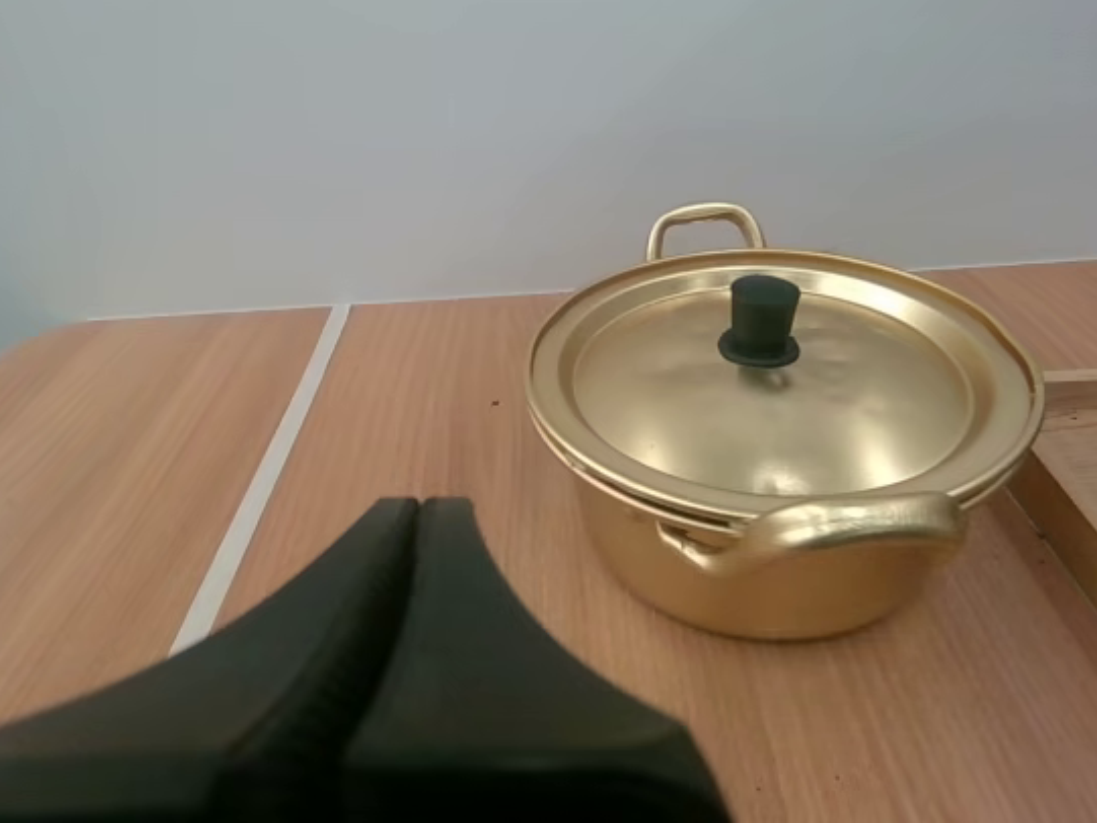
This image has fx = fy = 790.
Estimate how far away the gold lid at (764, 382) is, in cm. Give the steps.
Actual size ≈ 16.6 cm
Edges: (564, 305), (1005, 476)
Size in pixels = √((1005 - 564)² + (476 - 305)²) = 473 px
Depth = focal length × actual size / size in pixels = 790 × 16.6 / 473 = 27.7 cm
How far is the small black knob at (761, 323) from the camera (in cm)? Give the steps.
Actual size ≈ 3.1 cm
Edges: (756, 365), (768, 276)
Size in pixels = √((768 - 756)² + (365 - 276)²) = 90 px
Depth = focal length × actual size / size in pixels = 790 × 3.1 / 90 = 27.2 cm
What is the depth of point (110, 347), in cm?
49.4
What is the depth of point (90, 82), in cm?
44.5
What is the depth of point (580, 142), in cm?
45.1
